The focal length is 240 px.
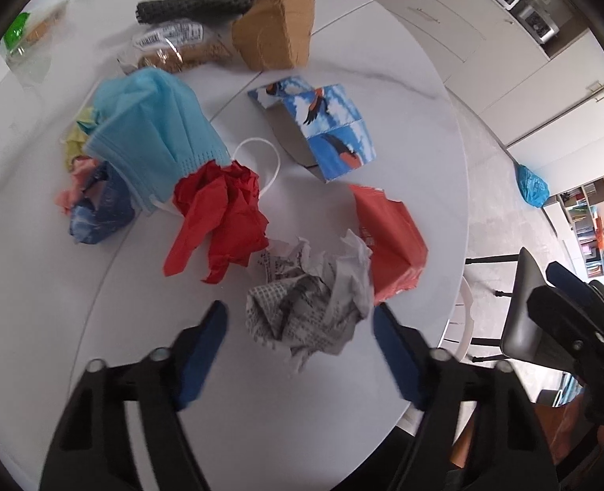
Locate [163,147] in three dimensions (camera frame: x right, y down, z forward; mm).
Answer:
(-81, -58, 118)

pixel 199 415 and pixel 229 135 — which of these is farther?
pixel 229 135

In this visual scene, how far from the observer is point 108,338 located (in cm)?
11.1

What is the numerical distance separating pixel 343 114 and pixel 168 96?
110 millimetres

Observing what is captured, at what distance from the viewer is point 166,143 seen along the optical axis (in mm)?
118

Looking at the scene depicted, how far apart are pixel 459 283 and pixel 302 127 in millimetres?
177

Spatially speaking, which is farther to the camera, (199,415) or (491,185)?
(491,185)

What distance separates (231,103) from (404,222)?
150 millimetres

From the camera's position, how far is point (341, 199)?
163 mm

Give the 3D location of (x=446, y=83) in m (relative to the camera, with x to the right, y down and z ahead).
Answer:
(1.095, -1.231, 1.288)

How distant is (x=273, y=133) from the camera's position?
0.160 meters

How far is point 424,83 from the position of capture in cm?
21.8

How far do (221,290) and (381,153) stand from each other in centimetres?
15.6

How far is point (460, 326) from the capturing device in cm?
46.1

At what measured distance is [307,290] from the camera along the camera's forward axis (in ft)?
0.331

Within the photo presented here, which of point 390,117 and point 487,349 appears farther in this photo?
point 487,349

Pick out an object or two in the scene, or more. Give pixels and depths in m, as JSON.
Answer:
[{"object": "crumpled newspaper ball", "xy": [311, 302], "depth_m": 0.100}]

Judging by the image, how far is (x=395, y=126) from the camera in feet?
0.619
